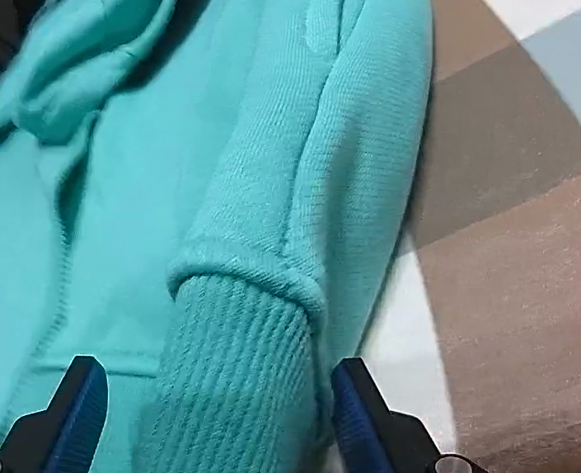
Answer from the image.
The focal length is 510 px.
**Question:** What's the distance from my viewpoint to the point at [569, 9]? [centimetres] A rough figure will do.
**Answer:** 14 centimetres

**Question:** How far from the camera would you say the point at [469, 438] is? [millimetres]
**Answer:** 104 millimetres

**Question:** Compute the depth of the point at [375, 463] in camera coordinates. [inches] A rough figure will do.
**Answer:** 3 inches

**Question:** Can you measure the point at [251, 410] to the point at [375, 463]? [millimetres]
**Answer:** 29 millimetres

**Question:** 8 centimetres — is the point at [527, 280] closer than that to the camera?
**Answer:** no

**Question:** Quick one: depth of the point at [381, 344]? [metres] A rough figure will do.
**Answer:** 0.13 metres

